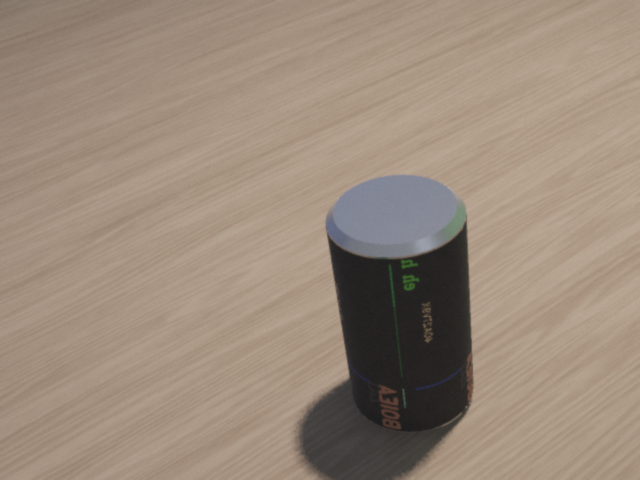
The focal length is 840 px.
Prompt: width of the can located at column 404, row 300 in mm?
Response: 63 millimetres.

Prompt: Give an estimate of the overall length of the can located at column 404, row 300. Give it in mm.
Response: 133 millimetres.

